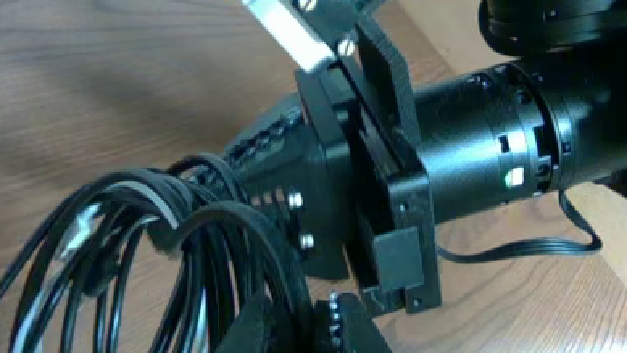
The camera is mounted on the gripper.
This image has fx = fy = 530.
The distance from the camera to point [68, 44] minus the distance to point [590, 102] comes out to 30.3cm.
In camera coordinates, point [132, 62] has a depth of 52.9cm.
The vector from point [132, 62] to point [152, 50] has a length of 3.2cm.
The depth of point [152, 50] is 55.2cm.
Point [500, 284] is more remote from the camera than point [392, 76] by 50.1cm.
The image puts point [400, 45] at a depth of 84.4cm.
Measured point to point, point [68, 44] and point [392, 76] are 43.2cm apart.
